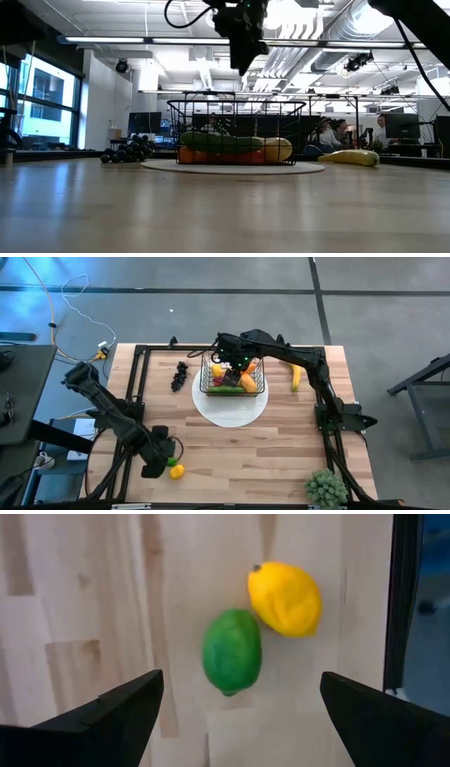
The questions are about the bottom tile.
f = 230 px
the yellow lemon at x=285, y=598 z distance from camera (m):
0.162
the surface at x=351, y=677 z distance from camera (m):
0.223
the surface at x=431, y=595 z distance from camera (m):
0.218
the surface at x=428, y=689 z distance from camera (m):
0.237
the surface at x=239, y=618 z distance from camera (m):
0.166
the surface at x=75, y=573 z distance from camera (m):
0.180
